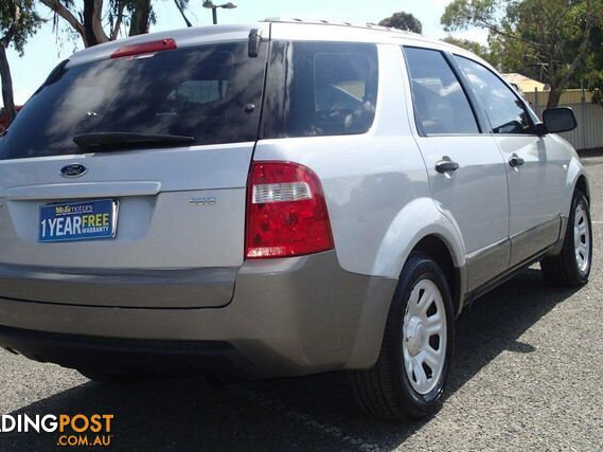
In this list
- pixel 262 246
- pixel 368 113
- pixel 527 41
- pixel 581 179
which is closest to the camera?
pixel 262 246

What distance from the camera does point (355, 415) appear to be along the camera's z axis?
3.81 meters

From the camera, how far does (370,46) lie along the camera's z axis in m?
3.86

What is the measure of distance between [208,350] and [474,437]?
1.29 meters

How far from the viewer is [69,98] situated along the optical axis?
11.8ft

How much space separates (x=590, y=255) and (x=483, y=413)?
10.4 feet

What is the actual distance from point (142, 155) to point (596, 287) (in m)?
4.36

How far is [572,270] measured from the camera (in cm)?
613

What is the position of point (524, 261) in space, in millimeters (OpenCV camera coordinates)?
(1452, 235, 5168)

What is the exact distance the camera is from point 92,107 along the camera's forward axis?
346 centimetres

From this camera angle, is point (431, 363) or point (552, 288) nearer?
point (431, 363)

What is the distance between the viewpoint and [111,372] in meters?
3.33

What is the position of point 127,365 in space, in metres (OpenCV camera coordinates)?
(-0.71, 0.57, 3.19)

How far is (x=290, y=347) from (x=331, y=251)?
404 millimetres

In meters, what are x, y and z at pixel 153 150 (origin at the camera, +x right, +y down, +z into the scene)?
(-0.60, -0.30, 3.16)

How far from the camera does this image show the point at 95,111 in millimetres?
3430

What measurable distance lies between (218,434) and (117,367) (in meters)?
0.69

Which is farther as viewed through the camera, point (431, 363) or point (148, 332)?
point (431, 363)

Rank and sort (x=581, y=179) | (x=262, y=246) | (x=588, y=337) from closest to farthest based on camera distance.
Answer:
(x=262, y=246), (x=588, y=337), (x=581, y=179)

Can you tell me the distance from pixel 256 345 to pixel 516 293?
3.77 metres

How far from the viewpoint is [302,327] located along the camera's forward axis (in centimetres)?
304

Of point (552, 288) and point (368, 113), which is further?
point (552, 288)

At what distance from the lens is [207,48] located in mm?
3394
